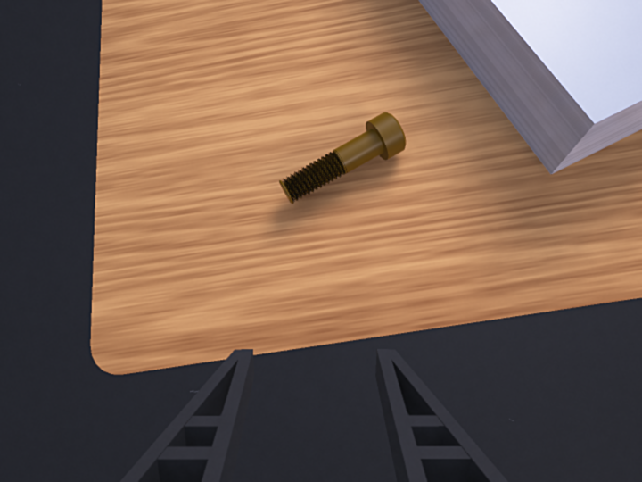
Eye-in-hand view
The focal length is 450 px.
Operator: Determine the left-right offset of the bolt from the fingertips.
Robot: 1.2cm right.
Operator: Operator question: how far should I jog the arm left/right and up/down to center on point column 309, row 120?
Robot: 0.2cm left, then 4.6cm up.
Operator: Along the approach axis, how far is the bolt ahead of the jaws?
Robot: ~7.2cm.
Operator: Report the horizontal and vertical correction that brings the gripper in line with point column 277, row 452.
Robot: 1.2cm left, then 5.0cm down.
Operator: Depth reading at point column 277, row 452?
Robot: ~13.9cm.
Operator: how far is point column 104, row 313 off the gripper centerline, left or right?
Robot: 7.5cm left.
